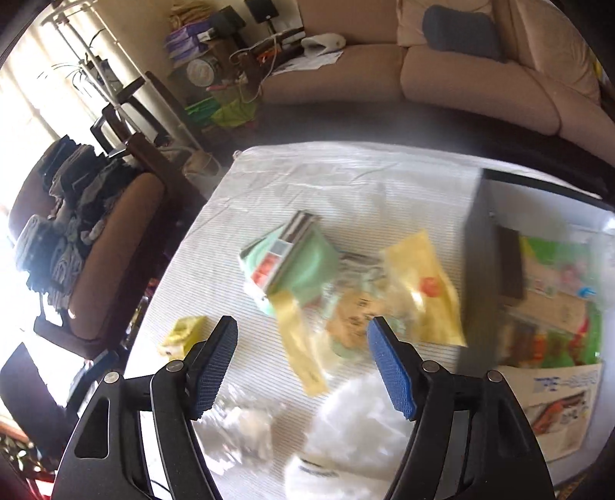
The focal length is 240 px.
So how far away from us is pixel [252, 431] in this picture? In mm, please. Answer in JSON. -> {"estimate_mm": 226}
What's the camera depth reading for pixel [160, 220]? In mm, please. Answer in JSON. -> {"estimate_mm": 831}
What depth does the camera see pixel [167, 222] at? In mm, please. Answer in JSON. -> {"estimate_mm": 864}
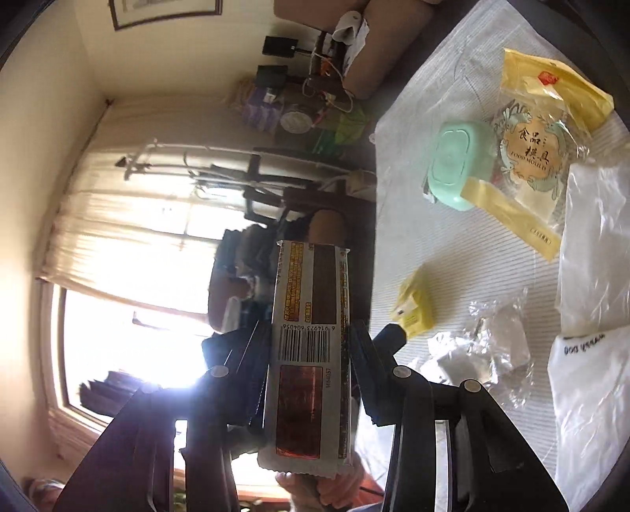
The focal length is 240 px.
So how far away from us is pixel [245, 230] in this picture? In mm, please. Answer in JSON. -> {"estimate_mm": 1221}
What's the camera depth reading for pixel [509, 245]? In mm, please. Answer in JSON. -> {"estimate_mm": 202}
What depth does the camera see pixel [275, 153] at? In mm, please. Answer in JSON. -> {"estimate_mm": 1275}
